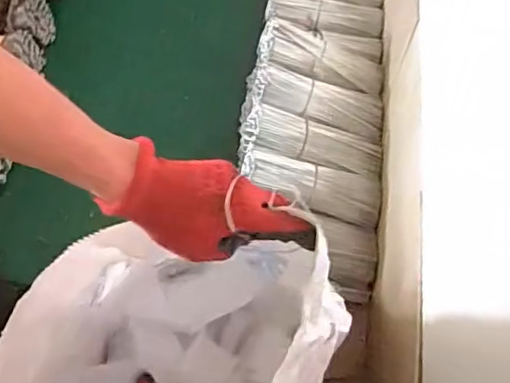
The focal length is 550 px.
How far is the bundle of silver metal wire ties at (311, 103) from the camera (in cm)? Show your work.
Opposite edges: (257, 75), (382, 120)
Actual size ≈ 31.4 cm
Apparent size = √((382 − 257)² + (120 − 75)²) = 133 px
Distance = focal length × actual size / apparent size = 550 × 31.4 / 133 = 129.8 cm
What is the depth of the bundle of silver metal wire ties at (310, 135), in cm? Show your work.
Opposite edges: (242, 123), (379, 170)
Actual size ≈ 34.0 cm
Apparent size = √((379 − 242)² + (170 − 123)²) = 145 px
Distance = focal length × actual size / apparent size = 550 × 34.0 / 145 = 129.0 cm
